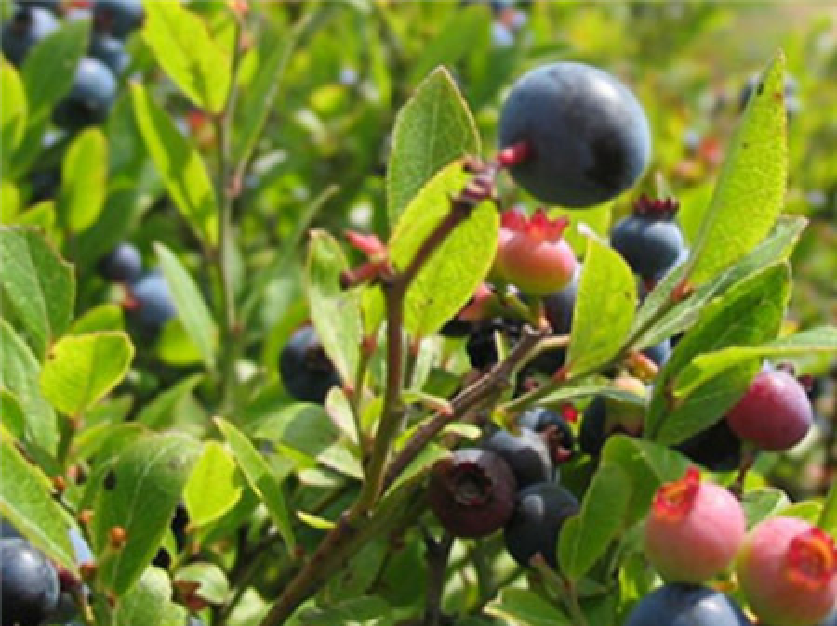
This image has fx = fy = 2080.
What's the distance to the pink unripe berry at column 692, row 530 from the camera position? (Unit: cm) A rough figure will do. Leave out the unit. 16
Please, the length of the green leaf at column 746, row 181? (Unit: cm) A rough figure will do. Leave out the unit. 2
